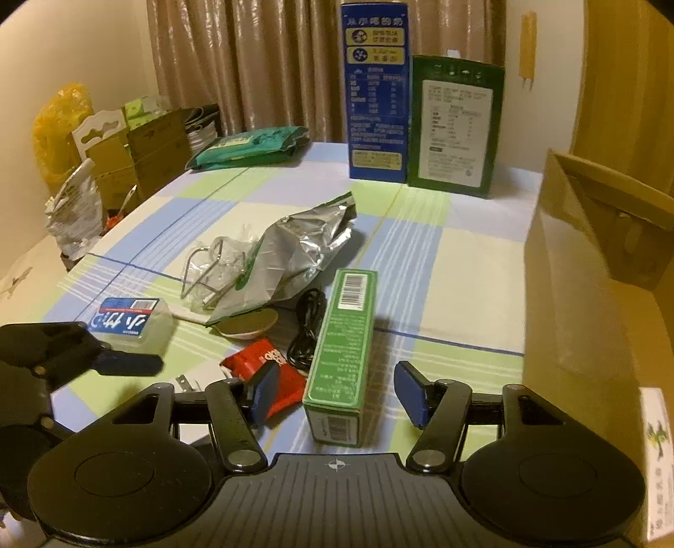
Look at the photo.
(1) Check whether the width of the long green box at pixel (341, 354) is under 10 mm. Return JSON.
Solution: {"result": false}
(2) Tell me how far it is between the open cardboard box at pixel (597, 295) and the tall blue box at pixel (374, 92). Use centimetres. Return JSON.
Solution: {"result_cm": 38.1}
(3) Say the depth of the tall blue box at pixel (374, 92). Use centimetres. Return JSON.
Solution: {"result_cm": 36.5}
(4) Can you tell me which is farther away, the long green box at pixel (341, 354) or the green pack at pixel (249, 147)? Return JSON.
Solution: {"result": "green pack"}
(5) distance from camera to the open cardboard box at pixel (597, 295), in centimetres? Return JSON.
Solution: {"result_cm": 10.4}
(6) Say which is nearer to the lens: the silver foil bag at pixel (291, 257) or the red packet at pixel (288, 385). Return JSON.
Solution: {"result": "red packet"}
